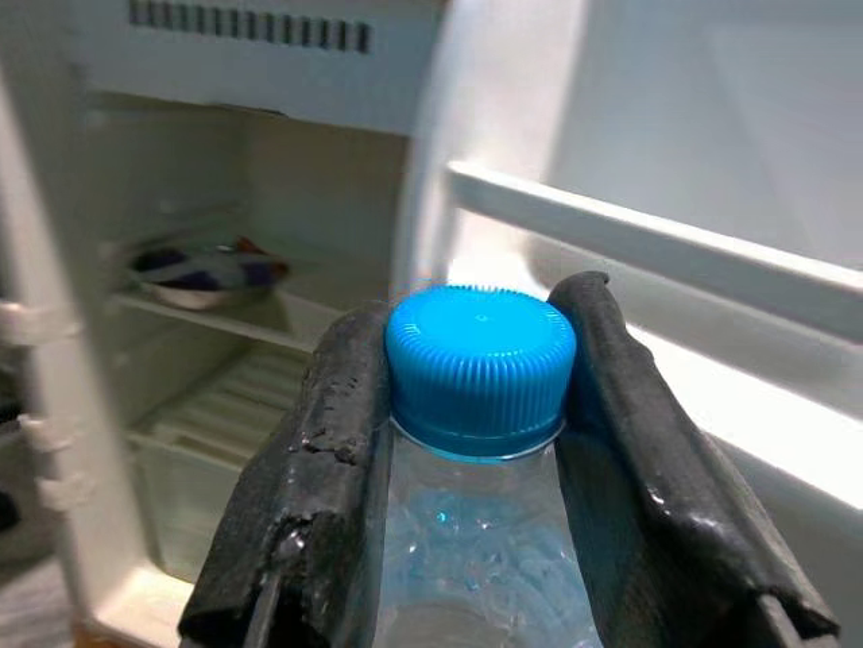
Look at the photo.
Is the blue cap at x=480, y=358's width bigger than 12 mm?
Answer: Yes.
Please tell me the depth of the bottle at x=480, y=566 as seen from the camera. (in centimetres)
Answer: 10.1 cm.
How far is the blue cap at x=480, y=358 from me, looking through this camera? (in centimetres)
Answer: 7.3 cm.
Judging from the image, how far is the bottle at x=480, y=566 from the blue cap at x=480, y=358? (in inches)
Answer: 2.0 in.
